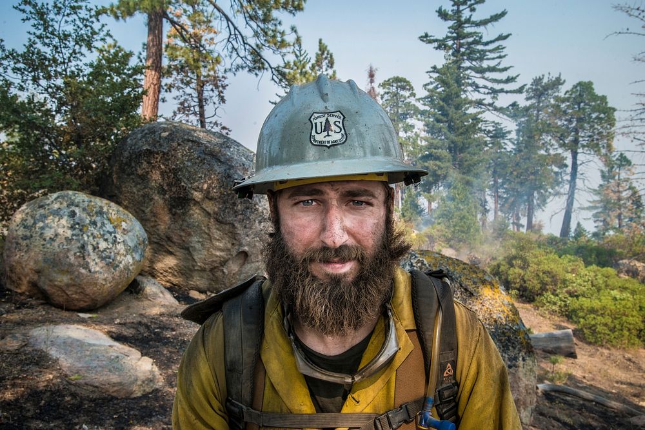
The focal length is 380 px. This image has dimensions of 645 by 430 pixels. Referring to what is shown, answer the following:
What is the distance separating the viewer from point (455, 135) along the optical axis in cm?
3012

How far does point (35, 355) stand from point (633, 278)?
17.0 metres

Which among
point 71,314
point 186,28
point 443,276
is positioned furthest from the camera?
point 186,28

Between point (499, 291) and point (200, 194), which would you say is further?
point (200, 194)

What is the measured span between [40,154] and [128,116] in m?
1.77

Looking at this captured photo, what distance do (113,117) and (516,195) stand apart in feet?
122

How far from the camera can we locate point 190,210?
748 centimetres

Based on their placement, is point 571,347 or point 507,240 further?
point 507,240

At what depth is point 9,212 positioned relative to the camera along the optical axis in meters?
6.83

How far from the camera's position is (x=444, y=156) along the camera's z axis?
29578 mm

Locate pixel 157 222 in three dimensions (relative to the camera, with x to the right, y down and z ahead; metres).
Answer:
(-3.23, 0.15, 7.48)

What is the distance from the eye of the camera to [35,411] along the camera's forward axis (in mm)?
3170

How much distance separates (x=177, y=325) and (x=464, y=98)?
29520 mm

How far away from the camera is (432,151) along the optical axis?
3012 cm

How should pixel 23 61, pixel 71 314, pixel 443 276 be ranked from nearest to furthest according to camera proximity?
pixel 443 276, pixel 71 314, pixel 23 61

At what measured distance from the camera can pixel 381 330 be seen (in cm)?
181

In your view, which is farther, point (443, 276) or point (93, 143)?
point (93, 143)

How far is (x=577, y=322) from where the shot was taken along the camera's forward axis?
10344 mm

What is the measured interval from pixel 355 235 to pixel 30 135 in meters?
7.44

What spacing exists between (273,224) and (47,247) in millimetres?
4655

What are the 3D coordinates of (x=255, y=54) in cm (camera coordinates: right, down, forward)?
(-204, -486, 1154)

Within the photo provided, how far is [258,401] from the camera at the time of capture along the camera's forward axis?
5.49 feet

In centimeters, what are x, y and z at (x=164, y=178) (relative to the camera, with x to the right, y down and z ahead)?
(-307, -72, 744)
